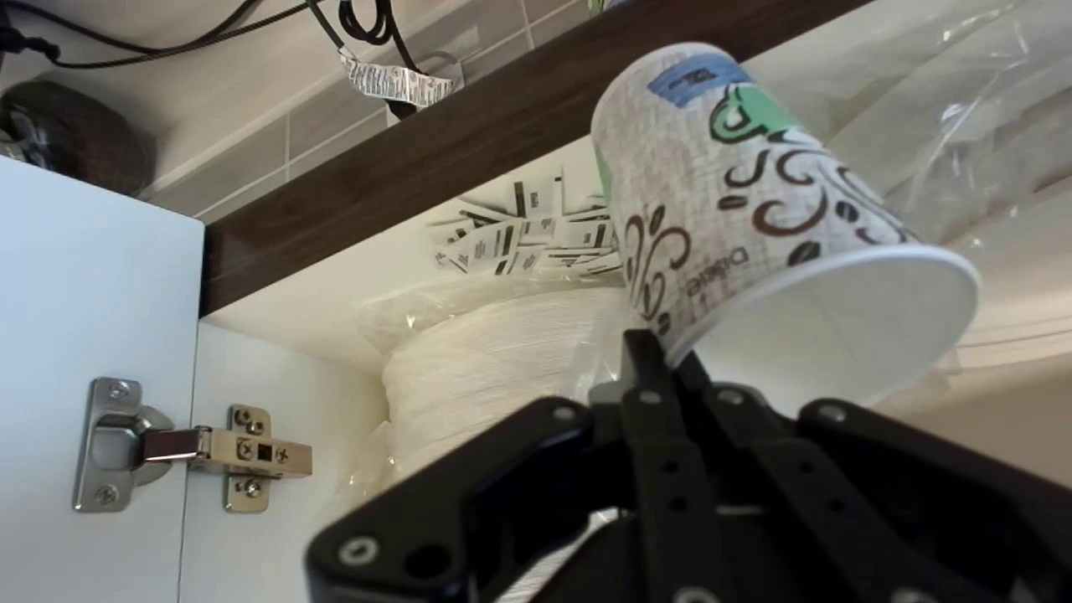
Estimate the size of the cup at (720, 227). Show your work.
Real size: about 12.6 cm
Edges: (593, 118), (902, 385)
Size in the image = sqrt((902 - 593)^2 + (385 - 118)^2) = 408 px
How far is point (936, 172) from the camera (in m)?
0.20
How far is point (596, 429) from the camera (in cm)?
12.3
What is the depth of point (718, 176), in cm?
15.3
